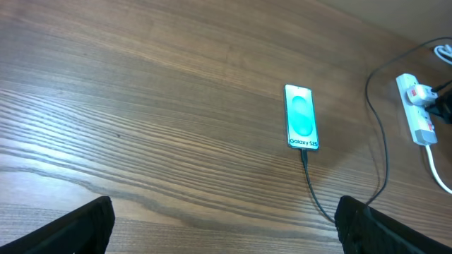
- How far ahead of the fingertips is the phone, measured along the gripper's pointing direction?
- The phone: 15.2 inches.
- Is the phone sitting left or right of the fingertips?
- Right, judging by the image.
